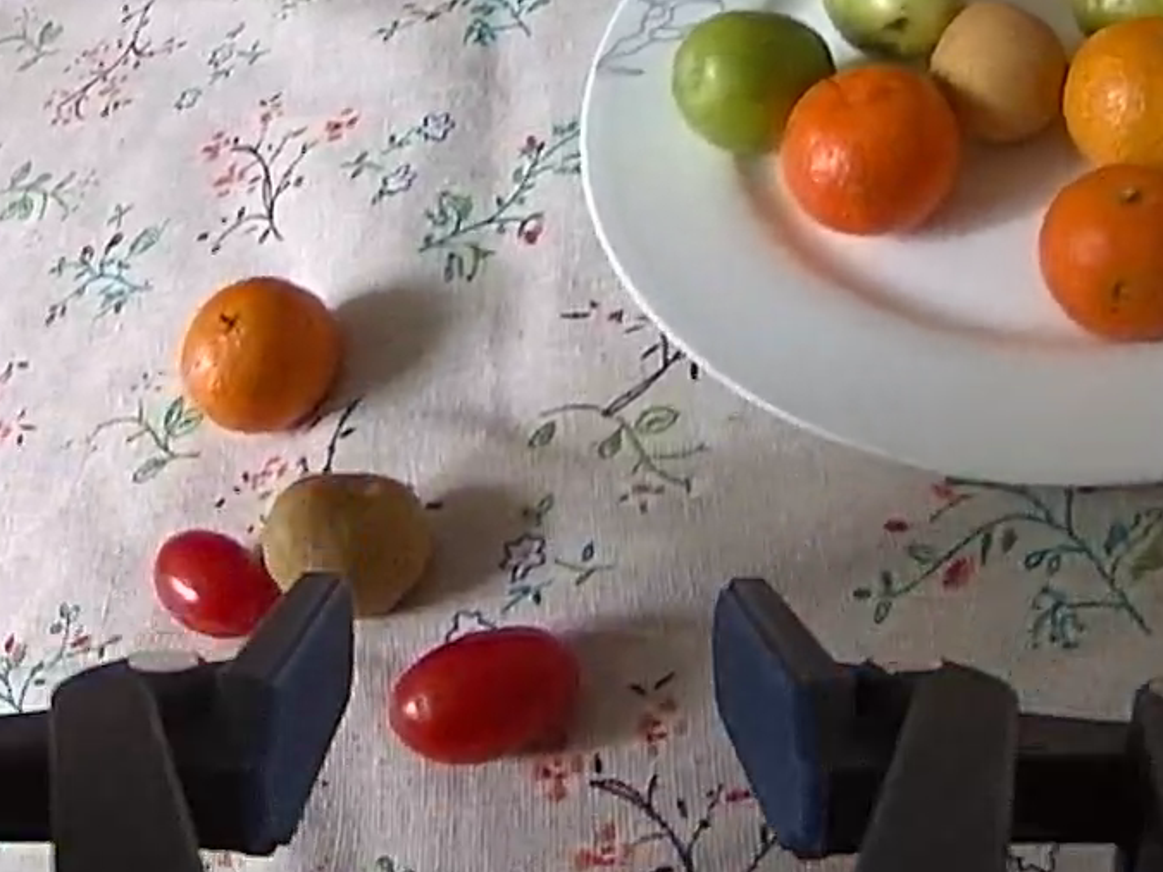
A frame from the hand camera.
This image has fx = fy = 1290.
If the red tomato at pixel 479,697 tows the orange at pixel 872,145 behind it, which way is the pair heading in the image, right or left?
Left.
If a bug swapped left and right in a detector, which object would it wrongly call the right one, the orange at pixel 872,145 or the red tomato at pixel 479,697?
The red tomato.
